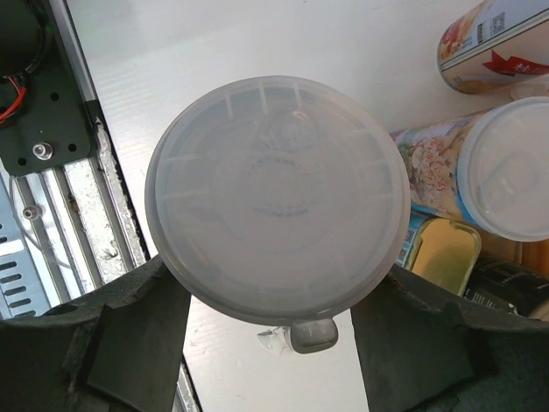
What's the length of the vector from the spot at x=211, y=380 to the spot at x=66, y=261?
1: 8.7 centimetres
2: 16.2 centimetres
2

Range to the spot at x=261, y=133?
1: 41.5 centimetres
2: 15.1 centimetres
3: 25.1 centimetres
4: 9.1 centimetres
4

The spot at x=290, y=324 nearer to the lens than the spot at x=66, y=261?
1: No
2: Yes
2

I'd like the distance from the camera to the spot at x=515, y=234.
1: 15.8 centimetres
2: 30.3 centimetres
1

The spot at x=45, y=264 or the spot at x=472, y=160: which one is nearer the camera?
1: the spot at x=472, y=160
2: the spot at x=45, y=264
1

